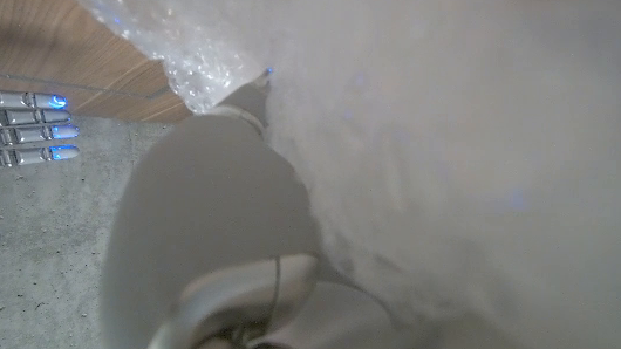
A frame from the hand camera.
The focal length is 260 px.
Depth of pixel (99, 70) from the viewer, in centimetres? Round it.
About 44 centimeters.
So how far is pixel (34, 178) from pixel (99, 70), in centimetres? Round it.
About 35 centimeters.
Order pixel (34, 178) and pixel (12, 73) by distance to the camera: which is closest?
Pixel (12, 73).
In this picture, how far from the camera is pixel (8, 261), in centimetres? Round it.
About 55 centimeters.
What's the distance between pixel (14, 7) and pixel (87, 271), in centimetres? Round it.
About 59 centimeters.
What's the camera depth reading for pixel (5, 205), in centimetres? Round it.
About 55 centimeters.
